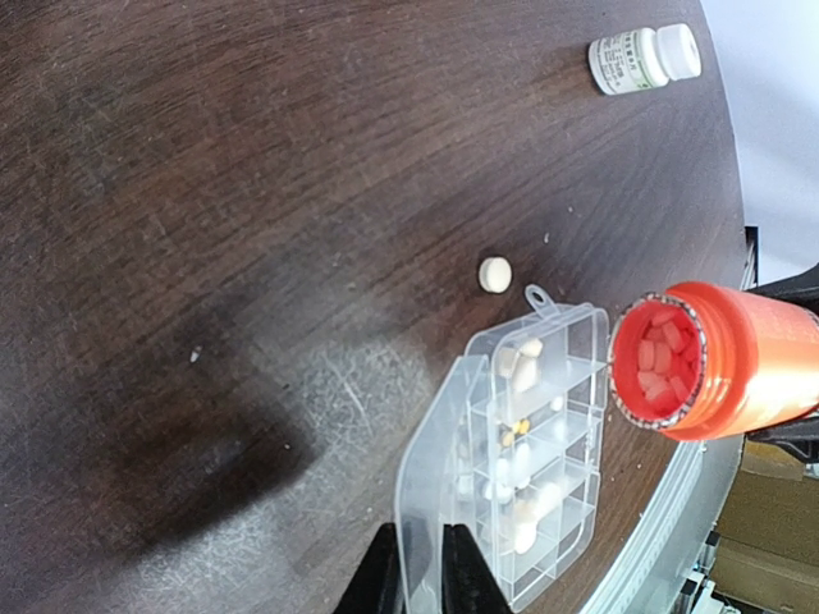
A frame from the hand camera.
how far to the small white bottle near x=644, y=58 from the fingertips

The fingertips are 0.204 m from the small white bottle near x=644, y=58.

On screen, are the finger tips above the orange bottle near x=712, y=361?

No.

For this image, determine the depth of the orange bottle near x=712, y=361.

It's roughly 0.098 m from the lens.

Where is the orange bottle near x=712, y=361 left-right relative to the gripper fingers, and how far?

For the orange bottle near x=712, y=361: 0.077 m right.

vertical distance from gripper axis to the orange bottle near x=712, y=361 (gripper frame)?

Jog 0.036 m up.

